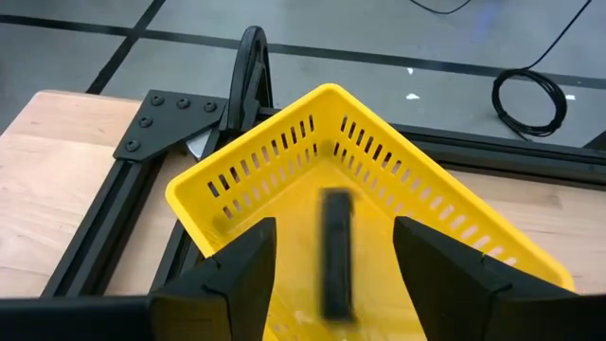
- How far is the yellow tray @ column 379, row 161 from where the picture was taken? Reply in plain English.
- The camera is 17.9 cm from the yellow tray @ column 379, row 161.
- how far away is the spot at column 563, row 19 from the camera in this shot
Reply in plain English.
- The spot at column 563, row 19 sits about 161.0 cm away.
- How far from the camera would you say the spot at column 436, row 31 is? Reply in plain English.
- I'd say 156.7 cm.
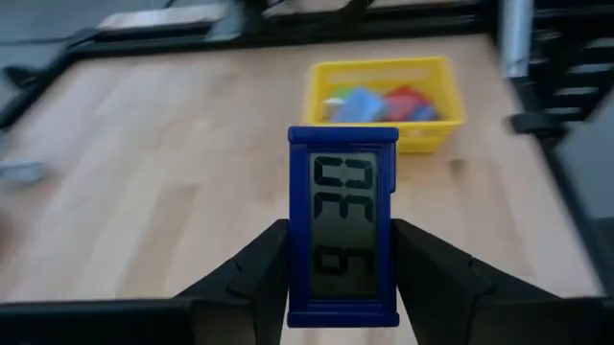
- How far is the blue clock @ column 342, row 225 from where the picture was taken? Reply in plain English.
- The camera is 9.8 cm from the blue clock @ column 342, row 225.
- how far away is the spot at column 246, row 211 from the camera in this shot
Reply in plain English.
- The spot at column 246, row 211 sits about 33.0 cm away.
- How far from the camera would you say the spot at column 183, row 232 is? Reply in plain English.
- I'd say 32.4 cm.
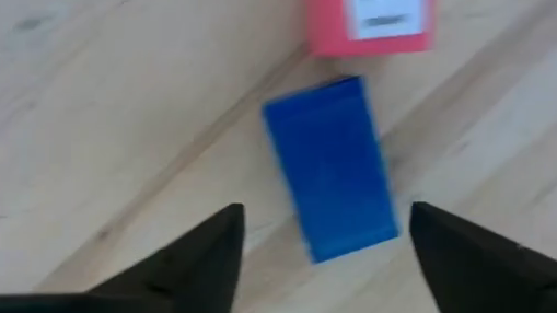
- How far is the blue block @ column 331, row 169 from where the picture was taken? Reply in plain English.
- The camera is 12.2 cm from the blue block @ column 331, row 169.
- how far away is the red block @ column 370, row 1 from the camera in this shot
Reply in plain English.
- The red block @ column 370, row 1 sits about 9.3 cm away.
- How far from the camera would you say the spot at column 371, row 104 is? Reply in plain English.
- I'd say 13.7 cm.
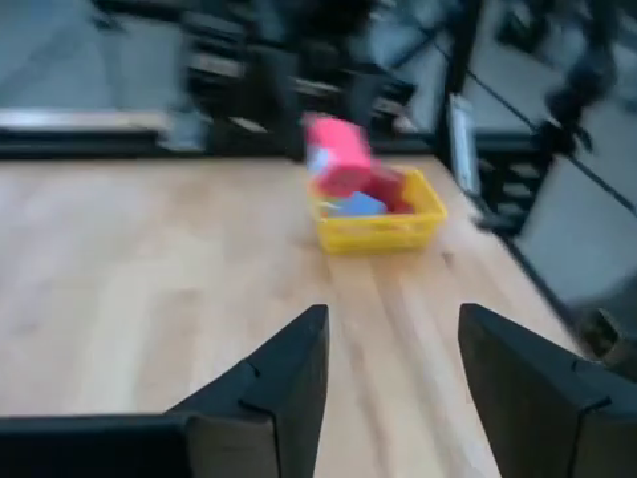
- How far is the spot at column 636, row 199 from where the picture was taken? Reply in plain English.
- The camera is 219.8 cm from the spot at column 636, row 199.
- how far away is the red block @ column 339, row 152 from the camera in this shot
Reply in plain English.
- The red block @ column 339, row 152 sits about 28.0 cm away.
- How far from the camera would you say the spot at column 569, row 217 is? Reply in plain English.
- I'd say 206.4 cm.
